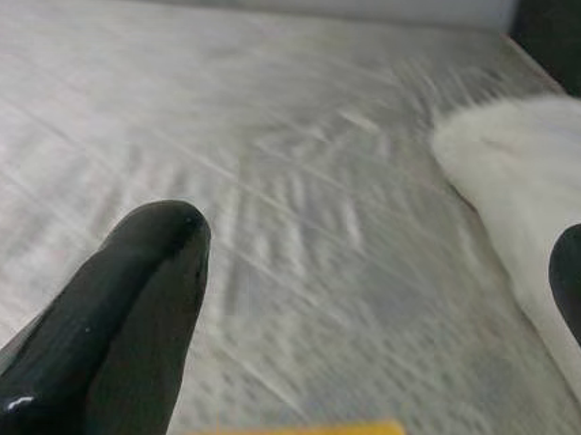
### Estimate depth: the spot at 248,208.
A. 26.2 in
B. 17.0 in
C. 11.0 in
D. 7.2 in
A. 26.2 in

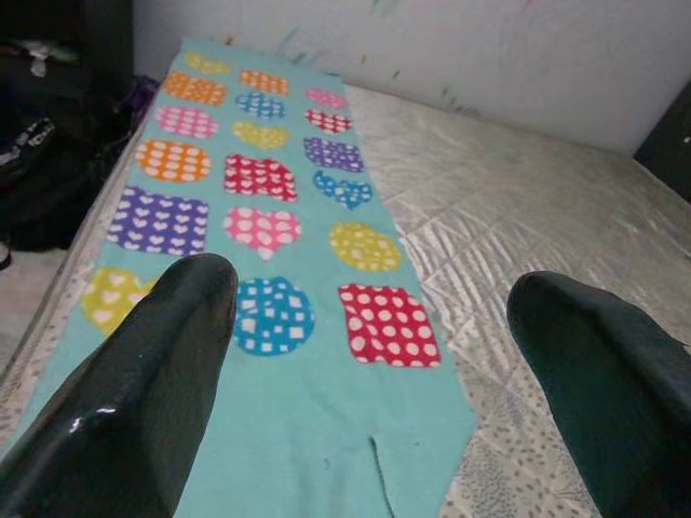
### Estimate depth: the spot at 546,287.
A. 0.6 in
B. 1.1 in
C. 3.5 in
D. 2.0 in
C. 3.5 in

